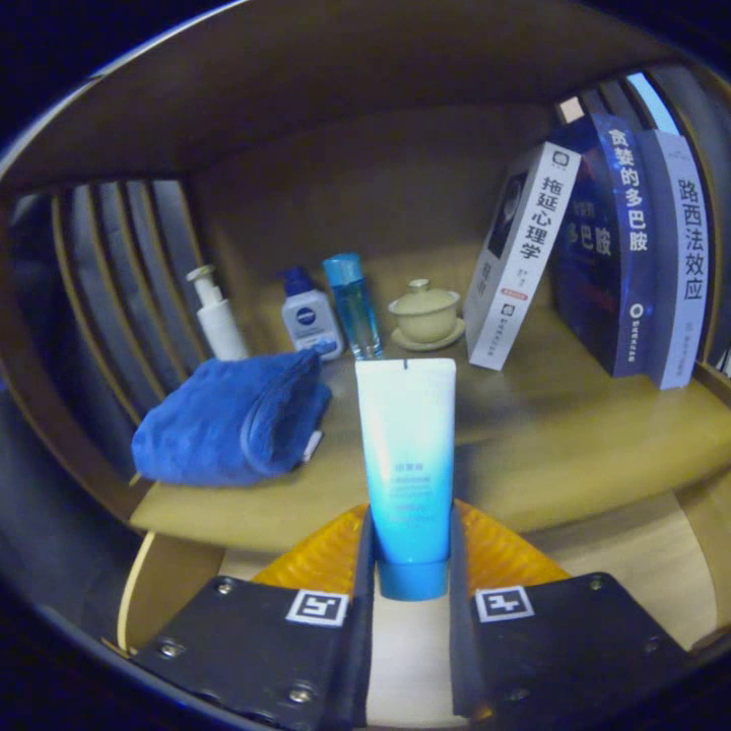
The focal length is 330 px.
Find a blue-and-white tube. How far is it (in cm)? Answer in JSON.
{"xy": [408, 467], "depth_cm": 12.1}
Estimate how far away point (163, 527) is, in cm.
18.7
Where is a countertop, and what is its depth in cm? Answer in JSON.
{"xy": [609, 447], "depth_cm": 19.2}
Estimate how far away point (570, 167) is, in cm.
19.4
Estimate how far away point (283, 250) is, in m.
0.402
